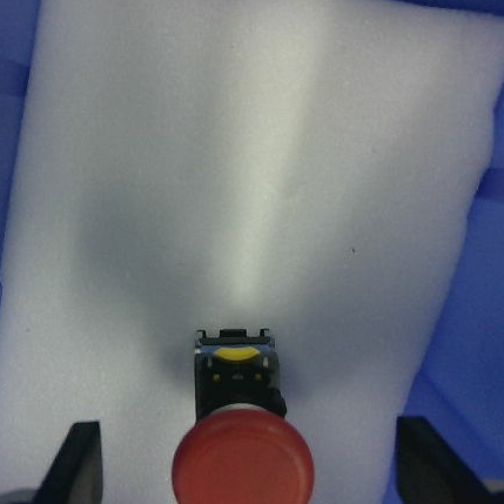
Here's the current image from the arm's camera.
Looking through the wrist camera, the vertical separation between the gripper's forward line and the red mushroom button at pixel (241, 469) is 0.002 m down.
